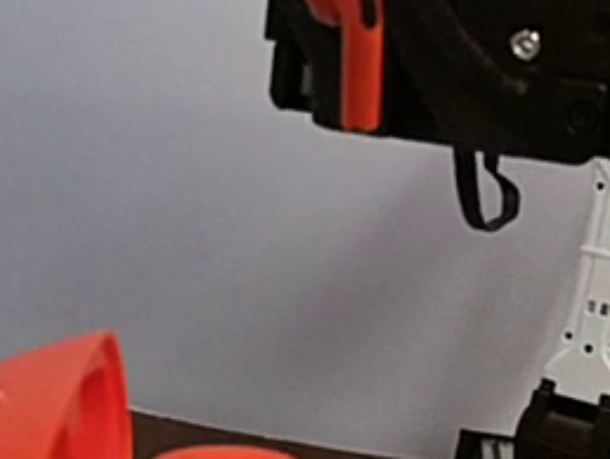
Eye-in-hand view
the surface at (322, 370) z-depth - 82.3 centimetres
the surface at (500, 356) depth (from camera) - 79.4 centimetres
spatial distance the surface at (348, 221) to the surface at (322, 370) - 15.9 centimetres
distance camera to the surface at (221, 154) - 80.3 centimetres
the surface at (83, 105) distance from viewpoint - 81.7 centimetres
depth at the surface at (417, 247) - 78.8 centimetres
